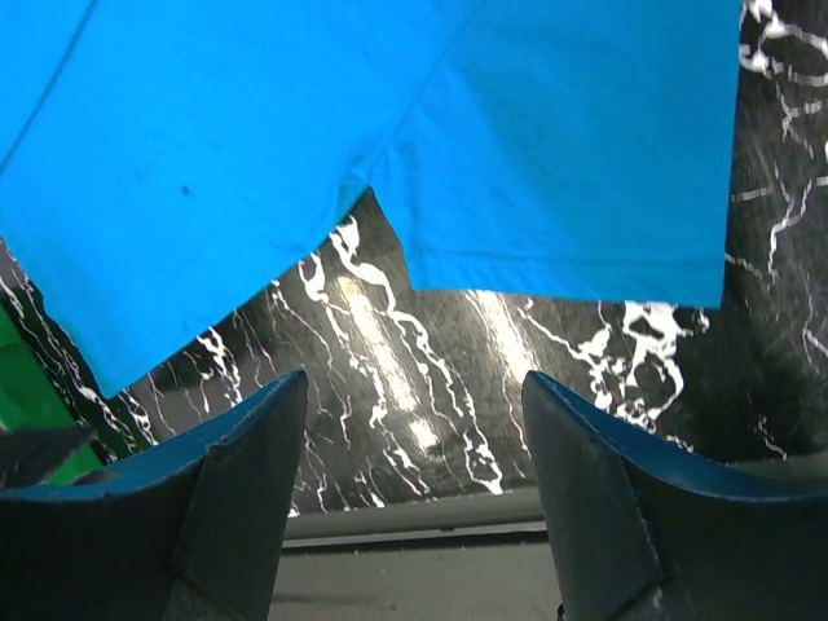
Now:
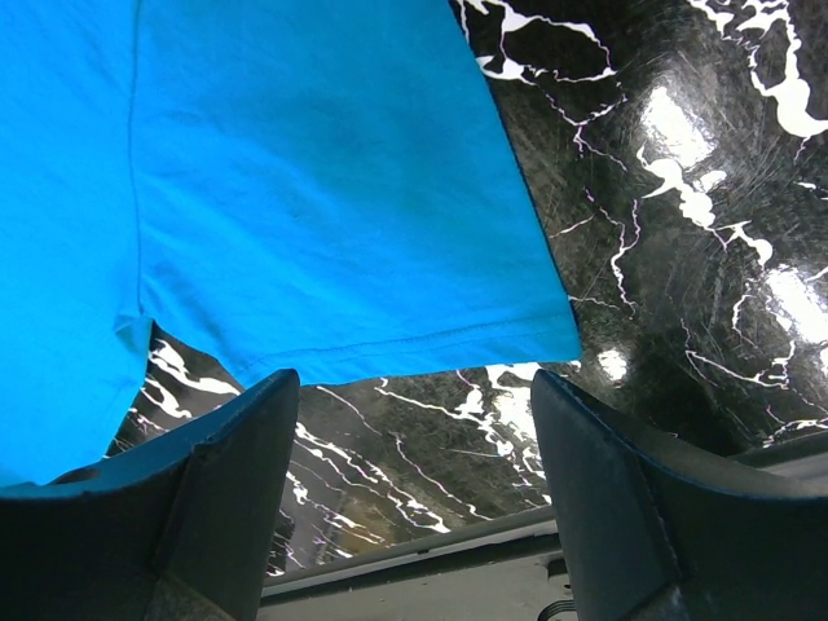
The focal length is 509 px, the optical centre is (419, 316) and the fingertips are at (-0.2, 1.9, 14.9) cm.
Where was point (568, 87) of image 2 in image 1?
[794, 85]
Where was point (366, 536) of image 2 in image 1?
[414, 482]
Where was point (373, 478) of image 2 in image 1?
[461, 409]
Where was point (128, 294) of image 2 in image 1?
[365, 161]
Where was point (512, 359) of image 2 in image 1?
[659, 297]
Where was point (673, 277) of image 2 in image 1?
[816, 257]
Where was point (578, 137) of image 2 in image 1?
[787, 124]
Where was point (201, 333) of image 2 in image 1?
[405, 210]
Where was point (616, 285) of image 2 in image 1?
[768, 253]
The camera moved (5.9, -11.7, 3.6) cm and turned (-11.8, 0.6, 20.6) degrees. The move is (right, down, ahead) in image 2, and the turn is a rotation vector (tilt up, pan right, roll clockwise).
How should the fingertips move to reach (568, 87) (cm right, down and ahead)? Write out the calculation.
Same point in image 1: (794, 85)
Lens distortion: small
Without the rotation = (794, 85) rotated by (11.8, -0.6, -20.6) degrees = (703, -195)
Parallax in y = -195 - 87 = -282 px
Pixels from centre = -195 - 316 = -511 px
Depth = (focal length * move down - pixels from centre * move ahead) / parallax = (509 * (-11.7) - (-511) * 3.6) / (-282) = (-5955.3 - (-1839.6)) / (-282) = -4115.7 / (-282) = 14.6 cm
Right of the camera = (x - centre x) * depth / focal length = (568 - 419) * 14.6 / 509 = 4.3 cm
Down from the camera = (y - centre y) * depth / focal length = (87 - 316) * 14.6 / 509 = -6.6 cm
Offset = (right, down, depth) - fingertips = (4.3, -6.6, 14.6) - (-0.2, 1.9, 14.9) = (4.5, -8.5, -0.3) cm
Would the fingertips close on that exact spot? no
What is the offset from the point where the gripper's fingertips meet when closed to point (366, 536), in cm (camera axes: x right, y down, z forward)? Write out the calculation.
Same point in image 1: (414, 482)
Lens distortion: small
Without the rotation = (414, 482) rotated by (11.8, -0.6, -20.6) degrees = (447, 367)
Parallax in y = 367 - 536 = -169 px
Pixels from centre = 367 - 316 = 51 px
Depth = (focal length * move down - pixels from centre * move ahead) / parallax = (509 * (-11.7) - 51 * 3.6) / (-169) = (-5955.3 - 183.6) / (-169) = -6138.9 / (-169) = 36.3 cm
Right of the camera = (x - centre x) * depth / focal length = (366 - 419) * 36.3 / 509 = -3.8 cm
Down from the camera = (y - centre y) * depth / focal length = (536 - 316) * 36.3 / 509 = 15.7 cm
Offset = (right, down, depth) - fingertips = (-3.8, 15.7, 36.3) - (-0.2, 1.9, 14.9) = (-3.6, 13.8, 21.4) cm
Would the fingertips close on that exact spot? no
